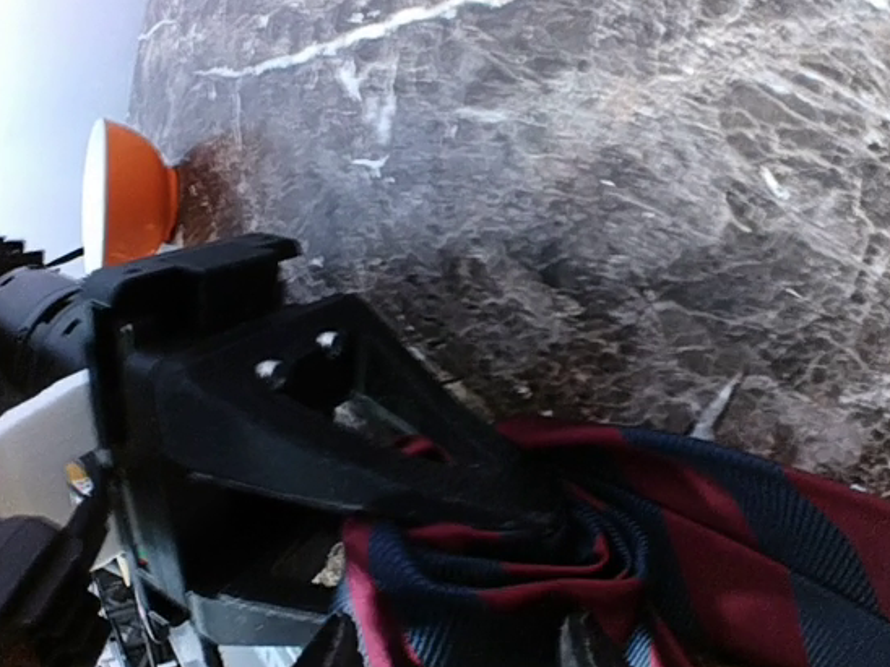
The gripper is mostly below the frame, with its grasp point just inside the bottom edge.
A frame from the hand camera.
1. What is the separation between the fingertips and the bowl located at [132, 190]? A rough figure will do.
318 mm
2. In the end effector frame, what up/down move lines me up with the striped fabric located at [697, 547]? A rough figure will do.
16 mm up
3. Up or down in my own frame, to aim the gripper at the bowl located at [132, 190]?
up
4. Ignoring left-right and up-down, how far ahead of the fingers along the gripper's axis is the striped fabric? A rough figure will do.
6 mm
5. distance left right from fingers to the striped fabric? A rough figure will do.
44 mm right
